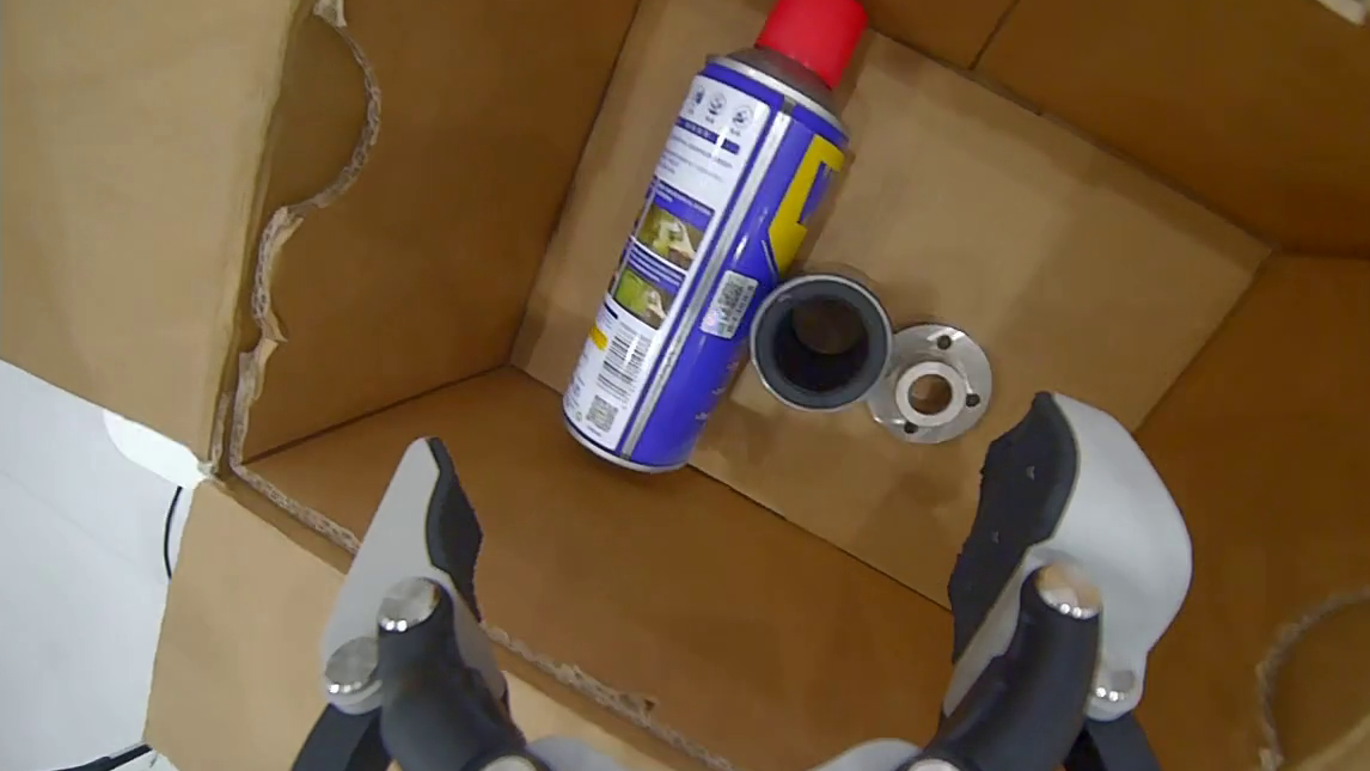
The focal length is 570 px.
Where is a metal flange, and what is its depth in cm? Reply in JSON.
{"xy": [933, 384], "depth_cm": 26.3}
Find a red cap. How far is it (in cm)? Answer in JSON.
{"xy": [813, 30], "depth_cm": 19.4}
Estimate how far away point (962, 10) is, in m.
0.178
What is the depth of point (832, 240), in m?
0.256
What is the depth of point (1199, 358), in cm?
23.3
